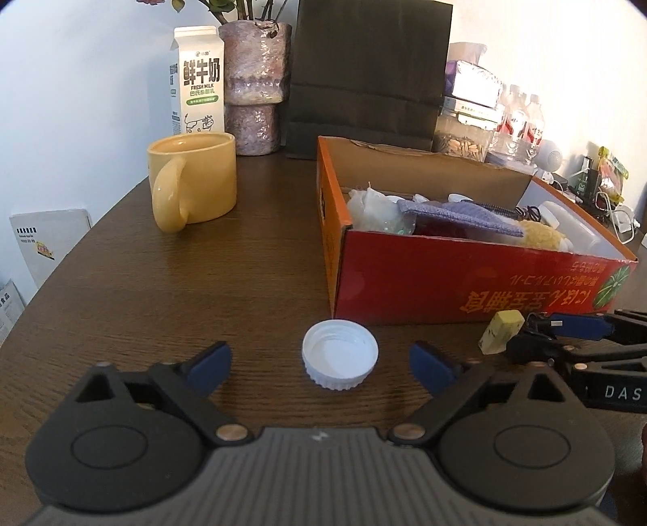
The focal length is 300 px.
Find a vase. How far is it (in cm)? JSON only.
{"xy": [254, 89], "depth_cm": 41.1}
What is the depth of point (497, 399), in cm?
7.9
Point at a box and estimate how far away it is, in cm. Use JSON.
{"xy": [445, 283], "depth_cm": 17.4}
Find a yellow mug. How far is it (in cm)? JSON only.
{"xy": [192, 182], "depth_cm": 25.7}
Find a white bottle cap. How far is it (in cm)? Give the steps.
Location: (339, 356)
Edges: (301, 355), (378, 355)
Size in pixels = 378 - 301 = 77 px
True size ≈ 4.2 cm
Distance from the camera = focal length × true size / size in pixels = 300 × 4.2 / 77 = 16.4 cm
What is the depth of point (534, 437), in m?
0.047
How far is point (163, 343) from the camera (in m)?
0.169
